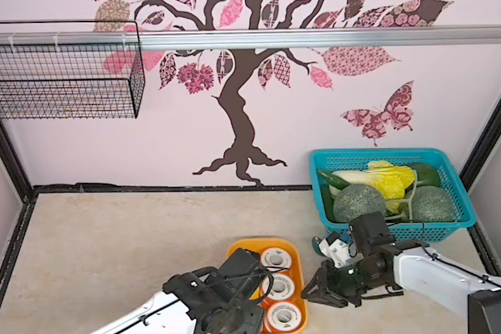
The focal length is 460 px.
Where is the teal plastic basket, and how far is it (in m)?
(323, 159), 1.183 m
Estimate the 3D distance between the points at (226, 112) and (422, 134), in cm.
50.2
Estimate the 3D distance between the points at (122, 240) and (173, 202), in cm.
17.1
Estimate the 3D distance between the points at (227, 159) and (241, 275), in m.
0.631
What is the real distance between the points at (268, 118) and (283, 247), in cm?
33.0
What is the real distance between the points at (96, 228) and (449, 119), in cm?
91.9
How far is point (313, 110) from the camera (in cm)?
112.3
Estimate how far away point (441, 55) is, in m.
1.005
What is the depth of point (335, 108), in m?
1.113
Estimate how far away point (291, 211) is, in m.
1.190
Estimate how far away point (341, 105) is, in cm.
110.4
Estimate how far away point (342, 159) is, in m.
1.193
